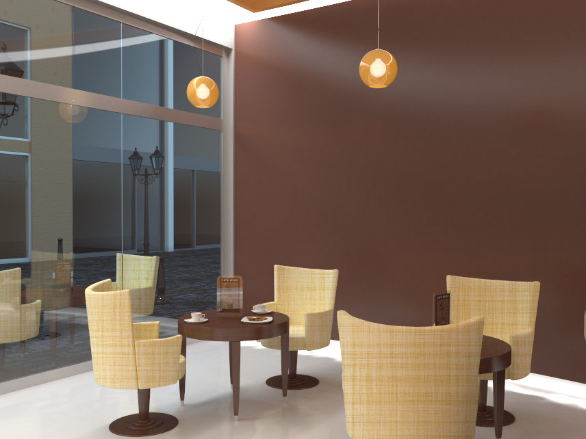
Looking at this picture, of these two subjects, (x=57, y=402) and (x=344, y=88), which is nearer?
(x=57, y=402)

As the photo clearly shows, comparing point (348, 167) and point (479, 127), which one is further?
point (348, 167)

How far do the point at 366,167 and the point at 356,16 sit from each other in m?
1.63

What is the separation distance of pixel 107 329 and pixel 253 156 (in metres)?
3.70

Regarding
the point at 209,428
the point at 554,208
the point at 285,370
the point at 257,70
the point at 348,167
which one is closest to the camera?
the point at 209,428

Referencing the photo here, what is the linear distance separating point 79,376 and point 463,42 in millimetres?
4761

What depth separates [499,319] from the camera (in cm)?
472

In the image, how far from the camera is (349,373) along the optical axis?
305 cm

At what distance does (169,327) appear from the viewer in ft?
21.9

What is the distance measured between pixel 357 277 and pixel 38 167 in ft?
10.9

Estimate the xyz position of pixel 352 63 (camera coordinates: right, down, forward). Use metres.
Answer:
(0.64, -1.68, 6.53)

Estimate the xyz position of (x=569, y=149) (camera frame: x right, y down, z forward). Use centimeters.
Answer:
(233, -59, 506)

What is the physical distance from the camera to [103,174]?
591 centimetres

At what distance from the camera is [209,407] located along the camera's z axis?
4.72 metres

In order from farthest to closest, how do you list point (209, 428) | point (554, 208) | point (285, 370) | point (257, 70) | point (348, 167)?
1. point (257, 70)
2. point (348, 167)
3. point (554, 208)
4. point (285, 370)
5. point (209, 428)

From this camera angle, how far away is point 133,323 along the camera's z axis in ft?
15.1

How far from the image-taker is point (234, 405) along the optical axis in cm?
440

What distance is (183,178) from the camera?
6.84 metres

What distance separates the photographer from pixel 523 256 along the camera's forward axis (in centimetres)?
537

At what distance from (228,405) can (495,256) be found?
273 cm

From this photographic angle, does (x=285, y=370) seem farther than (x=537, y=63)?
No

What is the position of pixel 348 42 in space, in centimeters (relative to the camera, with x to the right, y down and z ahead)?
(60, -192, 656)

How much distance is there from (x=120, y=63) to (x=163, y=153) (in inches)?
40.3
